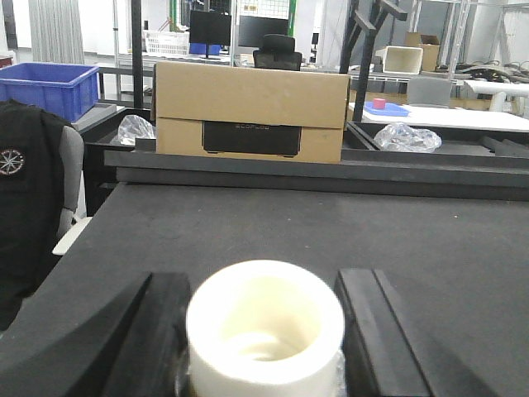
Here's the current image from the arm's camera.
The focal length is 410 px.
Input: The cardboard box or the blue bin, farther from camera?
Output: blue bin
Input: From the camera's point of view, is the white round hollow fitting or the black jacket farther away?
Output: black jacket
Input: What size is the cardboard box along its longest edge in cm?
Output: 45.4
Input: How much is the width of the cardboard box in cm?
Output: 21.1
